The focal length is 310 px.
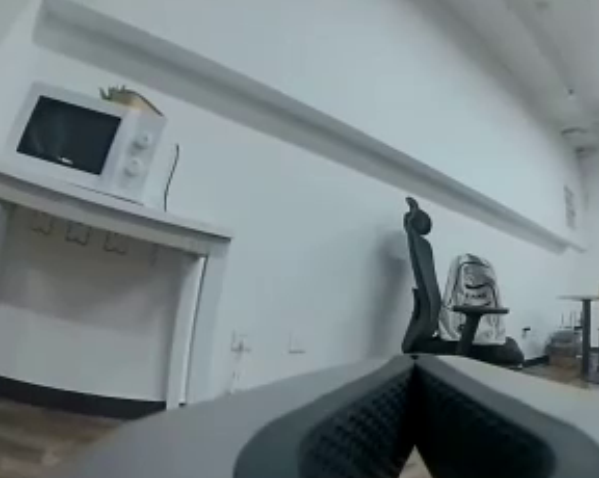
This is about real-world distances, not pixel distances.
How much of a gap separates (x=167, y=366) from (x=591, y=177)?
5.336 metres

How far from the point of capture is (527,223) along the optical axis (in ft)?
8.329

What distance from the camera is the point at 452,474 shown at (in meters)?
0.079

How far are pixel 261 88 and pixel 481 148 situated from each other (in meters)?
1.780

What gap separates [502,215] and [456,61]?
1452 mm

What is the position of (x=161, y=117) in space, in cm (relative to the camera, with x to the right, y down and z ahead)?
(-39.7, -32.3, 86.1)

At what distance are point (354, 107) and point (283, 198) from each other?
2.063 ft

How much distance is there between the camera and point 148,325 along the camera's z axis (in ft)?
4.246

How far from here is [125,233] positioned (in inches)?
30.87

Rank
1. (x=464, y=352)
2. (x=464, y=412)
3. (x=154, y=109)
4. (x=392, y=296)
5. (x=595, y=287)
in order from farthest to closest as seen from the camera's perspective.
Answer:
(x=595, y=287)
(x=392, y=296)
(x=464, y=352)
(x=154, y=109)
(x=464, y=412)

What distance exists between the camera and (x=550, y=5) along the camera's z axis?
1.752 metres

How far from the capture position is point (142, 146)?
840 millimetres

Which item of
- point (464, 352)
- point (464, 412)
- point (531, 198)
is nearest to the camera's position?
point (464, 412)

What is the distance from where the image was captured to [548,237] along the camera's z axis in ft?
9.336

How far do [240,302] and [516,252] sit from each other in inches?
101.28

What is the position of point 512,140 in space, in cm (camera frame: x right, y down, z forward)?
(197.8, -94.6, 240.5)

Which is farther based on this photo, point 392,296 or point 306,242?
point 392,296

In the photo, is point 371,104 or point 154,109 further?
point 371,104

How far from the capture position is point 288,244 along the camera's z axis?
1573 mm

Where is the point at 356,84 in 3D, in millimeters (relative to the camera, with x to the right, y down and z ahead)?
(282, -871, 1627)

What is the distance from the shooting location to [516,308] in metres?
2.485

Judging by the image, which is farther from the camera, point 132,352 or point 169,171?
point 132,352

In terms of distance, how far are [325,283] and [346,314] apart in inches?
8.55
